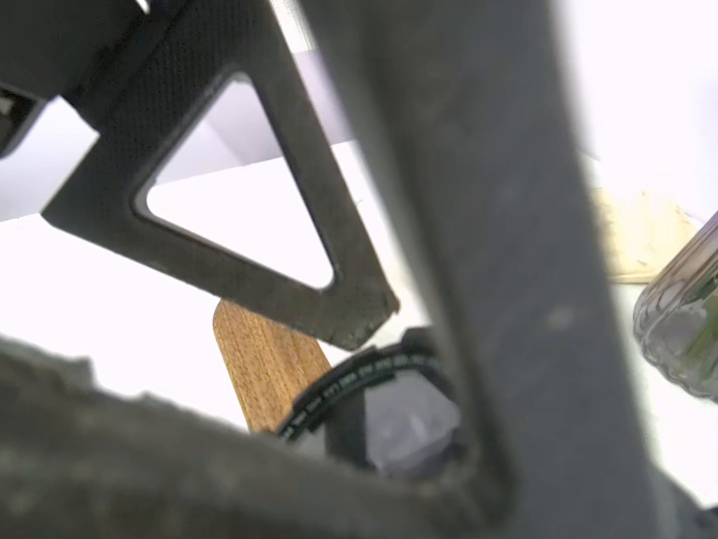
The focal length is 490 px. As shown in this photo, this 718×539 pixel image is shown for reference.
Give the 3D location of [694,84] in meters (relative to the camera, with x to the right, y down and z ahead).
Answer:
(0.301, -0.155, 0.545)

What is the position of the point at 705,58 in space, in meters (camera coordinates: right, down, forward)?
(0.303, -0.172, 0.533)

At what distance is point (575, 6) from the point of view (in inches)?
25.07

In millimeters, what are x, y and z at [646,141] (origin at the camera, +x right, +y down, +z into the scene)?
(285, -118, 587)

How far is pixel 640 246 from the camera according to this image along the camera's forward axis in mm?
485

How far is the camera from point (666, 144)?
1.871ft

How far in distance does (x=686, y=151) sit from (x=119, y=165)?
1.916 feet

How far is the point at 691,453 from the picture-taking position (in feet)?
1.118

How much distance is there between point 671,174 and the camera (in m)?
0.570

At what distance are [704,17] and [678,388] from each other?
0.333 metres

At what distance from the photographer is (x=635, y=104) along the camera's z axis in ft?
1.942

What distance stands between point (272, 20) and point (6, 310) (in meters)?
0.373

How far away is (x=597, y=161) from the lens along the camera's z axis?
62.6cm

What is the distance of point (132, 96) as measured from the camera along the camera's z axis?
10.0 centimetres

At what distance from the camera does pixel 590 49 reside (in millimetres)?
626

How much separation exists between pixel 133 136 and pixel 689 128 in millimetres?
579
